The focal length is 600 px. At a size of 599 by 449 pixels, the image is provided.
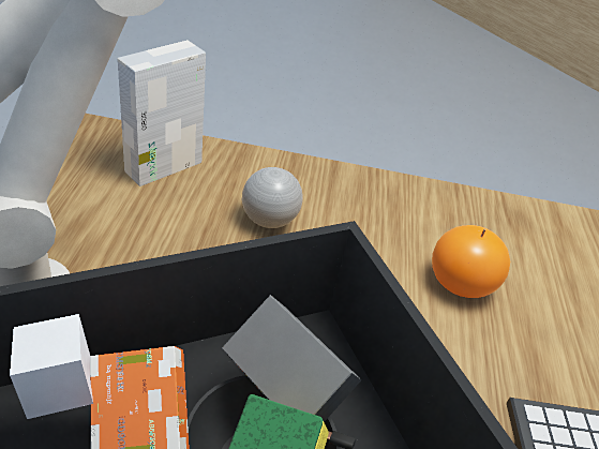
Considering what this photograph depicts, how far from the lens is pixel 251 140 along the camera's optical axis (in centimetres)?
226.9

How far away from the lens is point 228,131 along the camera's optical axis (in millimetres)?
2299

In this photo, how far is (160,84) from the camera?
2.261ft

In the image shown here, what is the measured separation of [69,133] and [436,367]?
344 mm

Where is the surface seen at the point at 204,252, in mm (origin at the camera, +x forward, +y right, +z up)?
(520, -84, -24)

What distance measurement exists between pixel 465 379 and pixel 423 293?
235mm

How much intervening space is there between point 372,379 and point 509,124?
7.441 feet

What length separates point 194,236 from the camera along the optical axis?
0.707m

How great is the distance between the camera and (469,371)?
618 millimetres

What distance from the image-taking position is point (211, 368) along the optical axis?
0.570 meters

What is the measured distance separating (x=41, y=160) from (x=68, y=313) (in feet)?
0.430

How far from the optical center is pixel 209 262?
0.523 metres

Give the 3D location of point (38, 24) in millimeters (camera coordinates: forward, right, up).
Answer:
(418, -189, 145)

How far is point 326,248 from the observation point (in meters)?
0.575

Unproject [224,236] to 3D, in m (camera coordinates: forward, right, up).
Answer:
(0.714, -0.090, -0.014)

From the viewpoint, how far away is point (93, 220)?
70.3 cm
